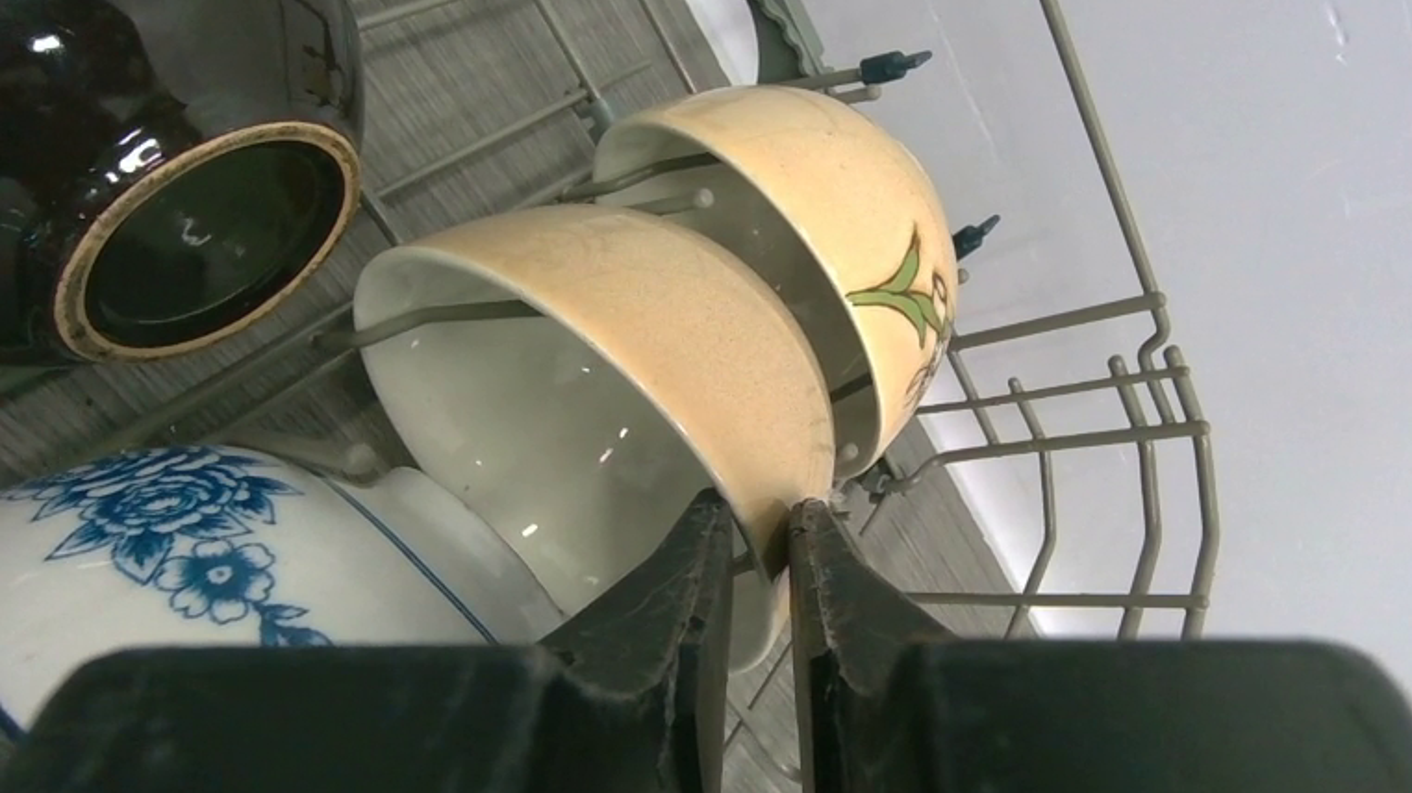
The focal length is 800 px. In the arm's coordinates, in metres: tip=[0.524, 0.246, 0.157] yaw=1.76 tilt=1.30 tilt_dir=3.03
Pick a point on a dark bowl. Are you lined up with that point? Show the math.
Dark bowl: at (182, 97)
Where the gripper would land, going straight down: (526, 551)
Offset right in the picture: about -0.095 m
Offset up in the picture: about 0.049 m
Picture right, in the arm's axes = (cos(yaw), sin(yaw)) = (cos(1.76), sin(1.76)) = (-0.188, 0.982)
Picture up, in the arm's axes = (-sin(yaw), cos(yaw)) = (-0.982, -0.188)
Move = offset right * picture right + offset up * picture up = -0.095 * (-0.188, 0.982) + 0.049 * (-0.982, -0.188) = (-0.030, -0.103) m
Goal = tip + move = (0.524, 0.246) + (-0.030, -0.103) = (0.494, 0.143) m
Distance to move = sqrt((-0.030)^2 + (-0.103)^2) = 0.107 m
Lined up (within 0.02 m)? 0.107 >= 0.02, so no
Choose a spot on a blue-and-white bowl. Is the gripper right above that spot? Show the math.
Blue-and-white bowl: at (171, 545)
Where the gripper would land, going straight down: (526, 551)
Offset right in the picture: about -0.085 m
Offset up in the picture: about -0.012 m
Picture right, in the arm's axes = (cos(yaw), sin(yaw)) = (cos(1.76), sin(1.76)) = (-0.188, 0.982)
Picture up, in the arm's axes = (-sin(yaw), cos(yaw)) = (-0.982, -0.188)
Move = offset right * picture right + offset up * picture up = -0.085 * (-0.188, 0.982) + (-0.012) * (-0.982, -0.188) = (0.028, -0.081) m
Goal = tip + move = (0.524, 0.246) + (0.028, -0.081) = (0.552, 0.165) m
Distance to move = sqrt(0.028^2 + (-0.081)^2) = 0.086 m
Lined up (within 0.02 m)? 0.086 >= 0.02, so no
